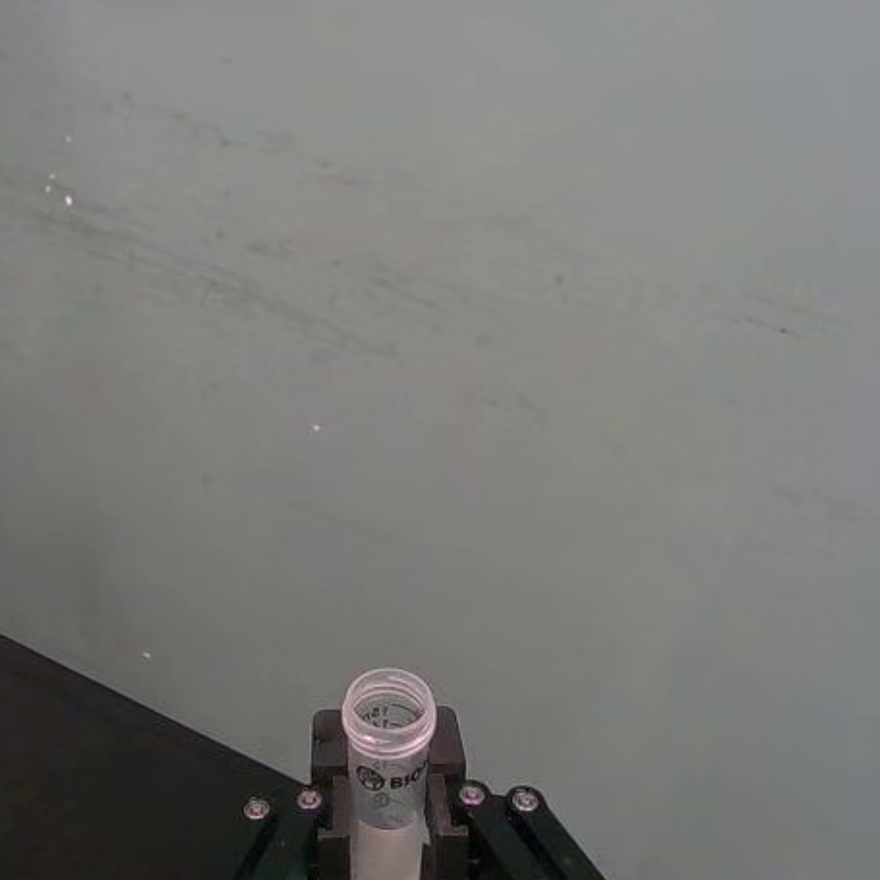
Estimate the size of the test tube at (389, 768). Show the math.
Actual size ≈ 3.1 cm
Endpoints: (389, 670), (389, 828)
Size in pixels = 828 - 670 = 158 px
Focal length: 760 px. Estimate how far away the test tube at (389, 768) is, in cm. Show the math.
Distance from the camera = focal length * actual size / size in pixels = 760 * 3.1 / 158 = 14.9 cm
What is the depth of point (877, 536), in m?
0.605
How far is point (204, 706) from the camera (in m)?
0.908
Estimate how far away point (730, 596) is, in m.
0.664
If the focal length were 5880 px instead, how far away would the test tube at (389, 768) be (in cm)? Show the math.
Distance from the camera = focal length * actual size / size in pixels = 5880 * 3.1 / 158 = 115.4 cm
